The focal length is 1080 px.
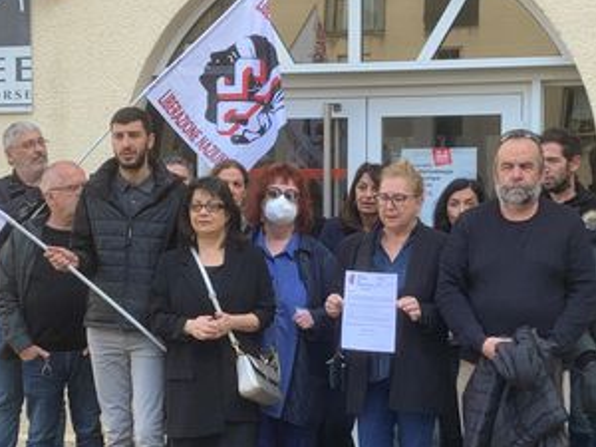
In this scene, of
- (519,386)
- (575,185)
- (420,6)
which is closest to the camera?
(519,386)

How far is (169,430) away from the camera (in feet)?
14.8

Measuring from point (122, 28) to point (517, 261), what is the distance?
3.32 metres

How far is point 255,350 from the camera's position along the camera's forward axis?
4.62m

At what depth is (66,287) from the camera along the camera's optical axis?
5.17m

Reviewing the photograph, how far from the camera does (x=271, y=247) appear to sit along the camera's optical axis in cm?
499

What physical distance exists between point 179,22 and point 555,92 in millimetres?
2282

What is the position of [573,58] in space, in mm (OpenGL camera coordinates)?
(1494, 895, -5846)

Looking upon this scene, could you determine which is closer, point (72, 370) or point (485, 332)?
point (485, 332)

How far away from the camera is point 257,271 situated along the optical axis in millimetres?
4630

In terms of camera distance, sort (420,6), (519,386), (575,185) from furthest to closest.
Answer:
1. (420,6)
2. (575,185)
3. (519,386)

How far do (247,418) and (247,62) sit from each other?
1884 millimetres

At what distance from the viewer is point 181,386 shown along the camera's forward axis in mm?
4503

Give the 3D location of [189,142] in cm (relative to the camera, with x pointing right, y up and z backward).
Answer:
(-55, 42, -561)

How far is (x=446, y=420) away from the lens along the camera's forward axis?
16.0 ft

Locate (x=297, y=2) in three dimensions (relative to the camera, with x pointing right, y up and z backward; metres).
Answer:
(0.00, 1.33, -6.59)

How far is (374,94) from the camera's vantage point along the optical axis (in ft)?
21.3

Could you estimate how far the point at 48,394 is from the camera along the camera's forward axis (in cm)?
536

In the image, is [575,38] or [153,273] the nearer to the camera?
[153,273]

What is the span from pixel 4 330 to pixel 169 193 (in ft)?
3.80

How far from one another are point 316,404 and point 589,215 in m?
1.50

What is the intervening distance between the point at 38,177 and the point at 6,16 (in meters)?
1.59

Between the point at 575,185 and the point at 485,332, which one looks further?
the point at 575,185
